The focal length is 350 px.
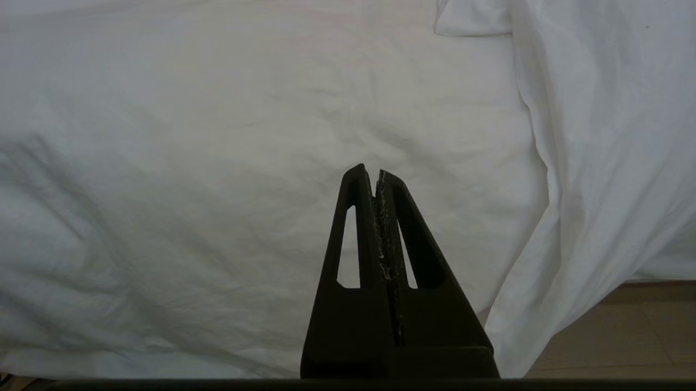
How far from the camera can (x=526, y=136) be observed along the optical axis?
0.311 m

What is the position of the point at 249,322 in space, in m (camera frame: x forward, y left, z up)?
(0.371, 0.105, -0.131)

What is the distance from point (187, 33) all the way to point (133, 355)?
0.411 meters

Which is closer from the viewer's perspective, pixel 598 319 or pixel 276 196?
pixel 276 196

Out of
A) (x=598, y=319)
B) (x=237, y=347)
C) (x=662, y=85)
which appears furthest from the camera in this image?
(x=598, y=319)

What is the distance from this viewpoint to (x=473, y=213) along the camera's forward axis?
31.5 centimetres

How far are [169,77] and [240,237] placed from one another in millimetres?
159

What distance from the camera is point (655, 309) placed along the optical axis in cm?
77.9

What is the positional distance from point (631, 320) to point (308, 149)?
85.6 cm

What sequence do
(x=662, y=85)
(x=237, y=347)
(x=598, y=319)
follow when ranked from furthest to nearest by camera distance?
(x=598, y=319) > (x=237, y=347) > (x=662, y=85)

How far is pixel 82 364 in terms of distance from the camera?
0.466m

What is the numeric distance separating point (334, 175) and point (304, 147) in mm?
36

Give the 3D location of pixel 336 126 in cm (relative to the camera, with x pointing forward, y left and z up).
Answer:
(31.4, 1.1, 6.4)

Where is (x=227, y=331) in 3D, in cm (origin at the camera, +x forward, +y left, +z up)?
(37.9, 13.2, -14.4)

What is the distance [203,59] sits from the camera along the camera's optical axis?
0.329 m

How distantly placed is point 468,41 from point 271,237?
27.1 cm

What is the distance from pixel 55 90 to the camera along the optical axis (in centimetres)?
30.9

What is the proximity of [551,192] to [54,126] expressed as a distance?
1.422 ft

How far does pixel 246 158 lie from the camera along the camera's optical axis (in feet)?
1.010

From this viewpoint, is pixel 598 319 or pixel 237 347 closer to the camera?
pixel 237 347

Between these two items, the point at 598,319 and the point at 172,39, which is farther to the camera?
the point at 598,319

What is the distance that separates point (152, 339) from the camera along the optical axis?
440mm

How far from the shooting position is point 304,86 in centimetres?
32.3
